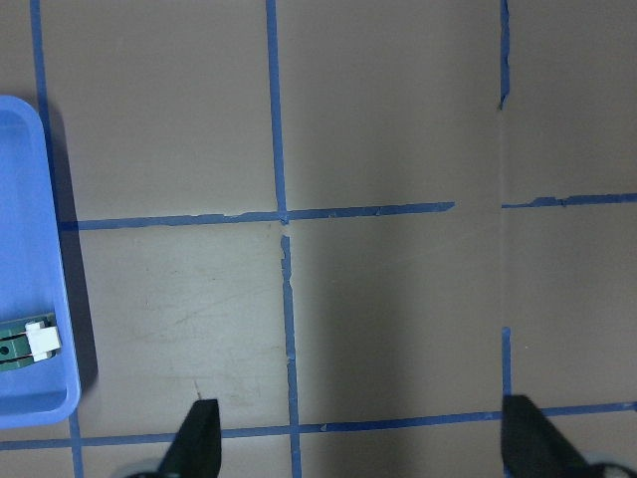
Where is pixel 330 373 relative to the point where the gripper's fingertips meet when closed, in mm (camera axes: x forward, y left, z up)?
(351, 3, -92)

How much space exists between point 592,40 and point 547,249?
22.8cm

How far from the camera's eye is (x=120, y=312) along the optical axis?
49.7cm

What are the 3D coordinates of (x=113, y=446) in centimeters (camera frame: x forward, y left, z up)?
(51.1, 23.2, -23.2)

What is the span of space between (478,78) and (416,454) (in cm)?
42.2

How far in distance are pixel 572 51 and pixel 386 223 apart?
0.269 meters

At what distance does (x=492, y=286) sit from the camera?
50.9 cm

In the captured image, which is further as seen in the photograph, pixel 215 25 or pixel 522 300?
pixel 522 300

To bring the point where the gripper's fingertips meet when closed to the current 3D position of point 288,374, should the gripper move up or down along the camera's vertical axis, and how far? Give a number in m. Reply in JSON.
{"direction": "down", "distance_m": 0.093}

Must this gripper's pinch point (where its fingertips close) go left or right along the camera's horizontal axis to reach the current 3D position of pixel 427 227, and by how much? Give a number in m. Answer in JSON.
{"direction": "right", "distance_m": 0.102}

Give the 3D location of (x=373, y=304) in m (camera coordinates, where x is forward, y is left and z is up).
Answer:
(0.506, -0.056, -0.073)

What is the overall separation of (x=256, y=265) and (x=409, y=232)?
17.0 cm

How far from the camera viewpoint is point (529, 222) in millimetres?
504

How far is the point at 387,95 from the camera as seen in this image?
1.595ft

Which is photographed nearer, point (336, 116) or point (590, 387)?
point (336, 116)

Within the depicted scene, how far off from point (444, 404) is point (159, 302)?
0.336 m

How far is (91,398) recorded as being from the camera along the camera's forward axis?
1.657ft

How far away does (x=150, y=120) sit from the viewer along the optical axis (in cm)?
48.0

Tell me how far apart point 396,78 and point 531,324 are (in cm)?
30.9

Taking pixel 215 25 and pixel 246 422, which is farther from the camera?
pixel 246 422

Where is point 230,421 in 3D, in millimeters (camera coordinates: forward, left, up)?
(512, 103, -204)

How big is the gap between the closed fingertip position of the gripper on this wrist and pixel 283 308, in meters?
0.347

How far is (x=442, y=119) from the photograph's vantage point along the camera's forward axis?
19.30 inches

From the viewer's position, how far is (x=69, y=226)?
0.487 metres

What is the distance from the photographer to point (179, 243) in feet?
1.616
